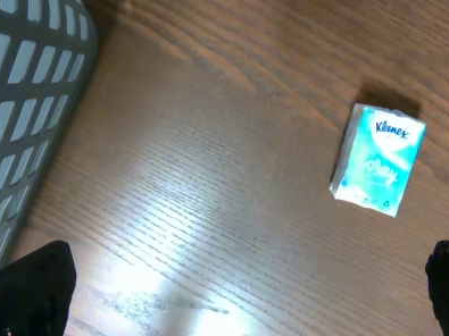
The depth of the teal Kleenex tissue pack located at [379, 159] is 10.8 inches.
The arm's lateral step to align the jaws with the teal Kleenex tissue pack located at [379, 159] is 3.8 inches to the right.
